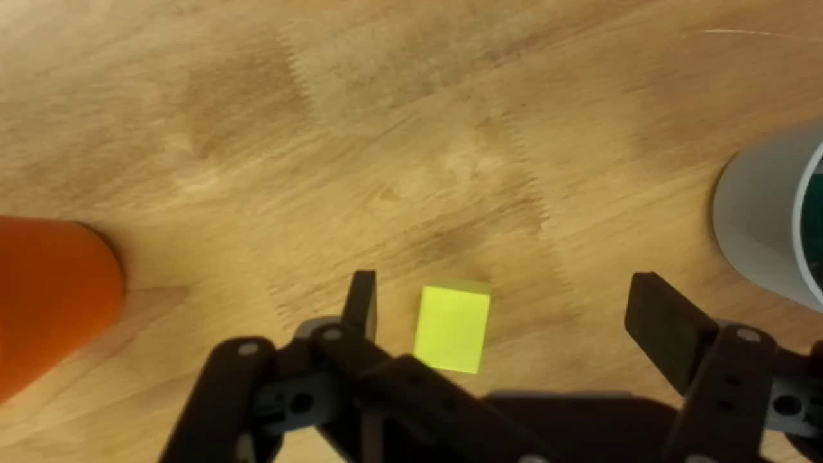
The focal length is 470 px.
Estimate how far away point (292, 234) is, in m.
0.218
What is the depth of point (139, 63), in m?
0.209
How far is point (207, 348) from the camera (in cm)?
22.3
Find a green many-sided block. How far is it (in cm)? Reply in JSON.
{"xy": [455, 301], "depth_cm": 19.3}
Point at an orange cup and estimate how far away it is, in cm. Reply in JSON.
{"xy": [61, 275], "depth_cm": 17.1}
